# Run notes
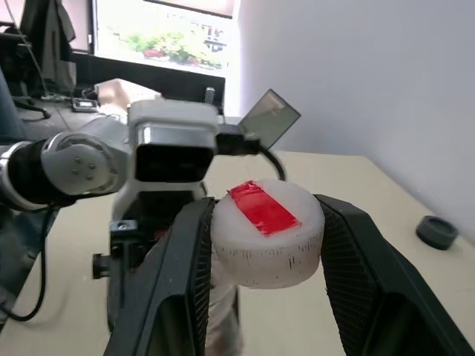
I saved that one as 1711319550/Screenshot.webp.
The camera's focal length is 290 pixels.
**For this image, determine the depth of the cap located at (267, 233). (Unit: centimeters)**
8.3 cm

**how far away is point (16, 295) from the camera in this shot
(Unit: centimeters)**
33.6 cm

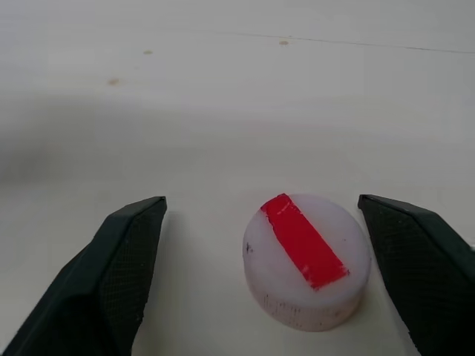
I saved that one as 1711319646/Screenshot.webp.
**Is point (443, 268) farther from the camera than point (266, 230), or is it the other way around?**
point (266, 230)

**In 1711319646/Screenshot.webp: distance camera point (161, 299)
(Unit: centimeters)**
9.5 cm

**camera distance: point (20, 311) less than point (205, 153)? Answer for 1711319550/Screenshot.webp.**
no

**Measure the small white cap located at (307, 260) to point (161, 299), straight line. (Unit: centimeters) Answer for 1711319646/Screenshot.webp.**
4.9 cm

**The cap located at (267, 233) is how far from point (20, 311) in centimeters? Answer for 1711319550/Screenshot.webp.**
36.6 cm

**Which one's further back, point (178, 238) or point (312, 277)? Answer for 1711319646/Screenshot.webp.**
point (178, 238)

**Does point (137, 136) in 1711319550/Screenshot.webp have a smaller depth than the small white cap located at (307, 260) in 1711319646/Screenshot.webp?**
no

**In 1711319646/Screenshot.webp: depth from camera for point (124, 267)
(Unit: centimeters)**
6.6 cm

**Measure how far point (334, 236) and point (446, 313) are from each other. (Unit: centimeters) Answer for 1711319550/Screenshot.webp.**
2.9 cm

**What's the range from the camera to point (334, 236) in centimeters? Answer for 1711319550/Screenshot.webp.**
8.1 cm

